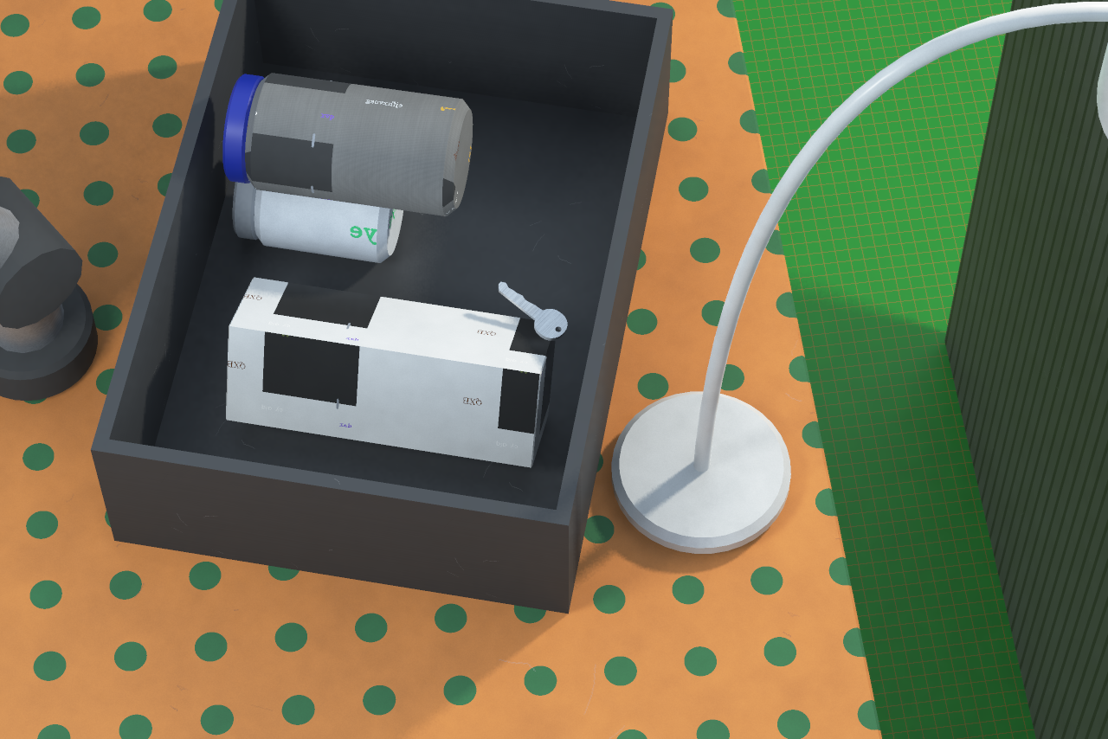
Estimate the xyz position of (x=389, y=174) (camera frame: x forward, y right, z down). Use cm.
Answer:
(202.6, -10.6, -12.6)

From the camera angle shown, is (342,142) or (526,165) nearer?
(342,142)

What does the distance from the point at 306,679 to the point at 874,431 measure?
4.164 ft

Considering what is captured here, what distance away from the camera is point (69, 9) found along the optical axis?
2266 mm

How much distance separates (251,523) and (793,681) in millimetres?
357

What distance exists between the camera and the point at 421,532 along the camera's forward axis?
1956mm

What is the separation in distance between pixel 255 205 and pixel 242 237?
0.036 metres

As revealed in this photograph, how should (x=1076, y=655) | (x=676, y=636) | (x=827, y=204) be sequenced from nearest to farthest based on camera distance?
(x=676, y=636), (x=1076, y=655), (x=827, y=204)

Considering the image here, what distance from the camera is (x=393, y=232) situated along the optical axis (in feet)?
6.983

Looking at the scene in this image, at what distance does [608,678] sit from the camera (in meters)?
1.992

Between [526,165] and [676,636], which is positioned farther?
[526,165]

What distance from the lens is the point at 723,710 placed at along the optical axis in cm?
198.1

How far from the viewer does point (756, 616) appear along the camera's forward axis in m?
2.014

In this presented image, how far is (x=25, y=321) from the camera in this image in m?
2.020

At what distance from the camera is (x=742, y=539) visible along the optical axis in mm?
2028

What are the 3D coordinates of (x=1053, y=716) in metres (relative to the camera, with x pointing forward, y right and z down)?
(2.898, 0.460, 0.320)

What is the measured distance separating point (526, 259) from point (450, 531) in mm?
273
